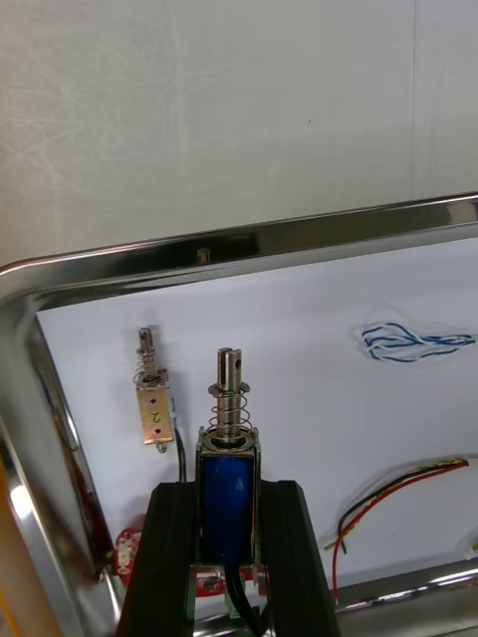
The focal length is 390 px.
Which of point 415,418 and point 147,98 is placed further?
point 415,418

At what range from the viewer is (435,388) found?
204mm

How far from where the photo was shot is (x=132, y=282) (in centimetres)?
16.5

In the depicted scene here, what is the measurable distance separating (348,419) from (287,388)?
0.039m

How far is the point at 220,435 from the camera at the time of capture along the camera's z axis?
9.6 cm

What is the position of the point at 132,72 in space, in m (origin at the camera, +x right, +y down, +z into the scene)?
(-0.036, -0.089, 0.146)

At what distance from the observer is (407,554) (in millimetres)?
242

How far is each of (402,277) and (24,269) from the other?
15.9cm

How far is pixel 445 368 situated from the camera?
0.201m

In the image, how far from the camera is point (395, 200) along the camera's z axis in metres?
0.173

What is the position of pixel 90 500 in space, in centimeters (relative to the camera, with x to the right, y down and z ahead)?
(-7.0, 9.6, 19.6)

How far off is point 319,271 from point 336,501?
13.4cm

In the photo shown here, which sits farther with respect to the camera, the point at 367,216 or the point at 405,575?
the point at 405,575

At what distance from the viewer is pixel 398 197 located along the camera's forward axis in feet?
0.567

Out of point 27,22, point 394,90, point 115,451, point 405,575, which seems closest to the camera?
point 27,22

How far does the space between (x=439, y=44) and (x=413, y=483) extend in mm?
218

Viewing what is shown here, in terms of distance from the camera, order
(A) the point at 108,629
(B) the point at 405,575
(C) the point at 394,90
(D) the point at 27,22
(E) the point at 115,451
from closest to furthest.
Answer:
(D) the point at 27,22
(C) the point at 394,90
(E) the point at 115,451
(A) the point at 108,629
(B) the point at 405,575

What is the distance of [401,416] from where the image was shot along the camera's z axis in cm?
20.7

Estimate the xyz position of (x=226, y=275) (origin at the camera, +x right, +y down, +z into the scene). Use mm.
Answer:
(-1, -15, 172)

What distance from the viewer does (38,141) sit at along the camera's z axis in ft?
0.489

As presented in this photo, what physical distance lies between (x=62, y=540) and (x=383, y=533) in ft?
0.595

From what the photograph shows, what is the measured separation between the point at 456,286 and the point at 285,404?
0.101 m

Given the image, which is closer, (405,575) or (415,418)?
(415,418)
